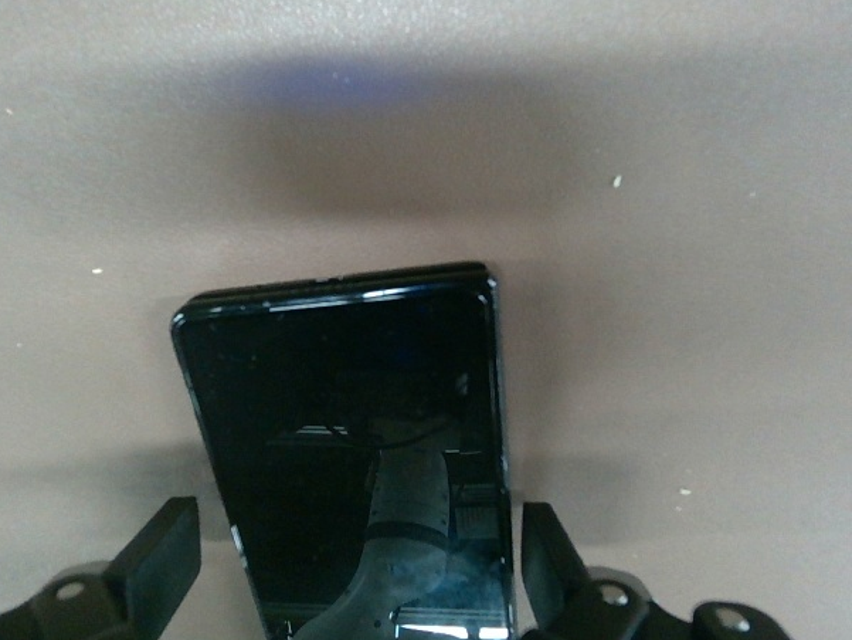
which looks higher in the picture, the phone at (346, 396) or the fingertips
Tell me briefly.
The phone at (346, 396) is higher in the picture.
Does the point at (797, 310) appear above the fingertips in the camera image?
Yes.
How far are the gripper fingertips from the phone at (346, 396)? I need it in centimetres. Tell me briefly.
Straight-line range from the fingertips to the phone at (346, 396): 5.7 cm.
